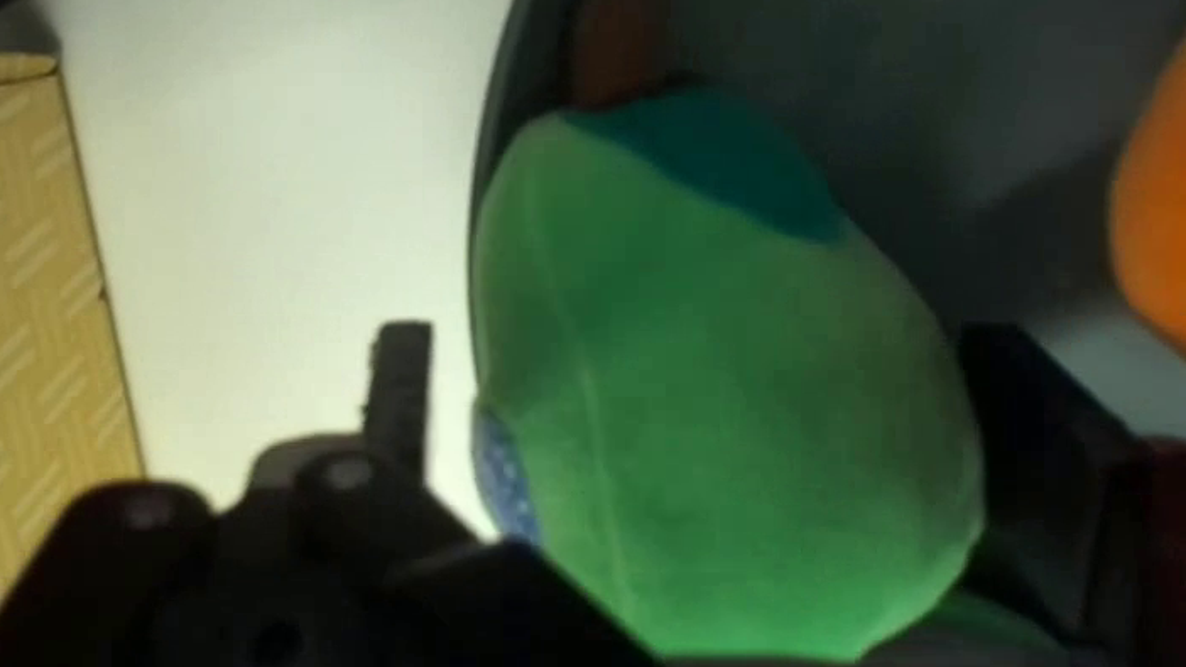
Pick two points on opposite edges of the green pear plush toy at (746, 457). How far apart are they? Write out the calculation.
Physical size ≈ 7.1 cm
Opposite edges: (502, 155), (892, 637)
Size in the image = √((892 − 502)² + (637 − 155)²) = 620 px
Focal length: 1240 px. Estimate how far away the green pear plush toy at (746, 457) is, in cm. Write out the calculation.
Depth = focal length × physical size / size in the image = 1240 × 7.1 / 620 = 14.2 cm
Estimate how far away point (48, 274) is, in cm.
24.5
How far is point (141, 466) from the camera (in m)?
0.28
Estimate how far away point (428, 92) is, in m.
0.21
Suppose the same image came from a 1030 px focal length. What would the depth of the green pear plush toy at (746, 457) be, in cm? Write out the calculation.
Depth = focal length × physical size / size in the image = 1030 × 7.1 / 620 = 11.8 cm
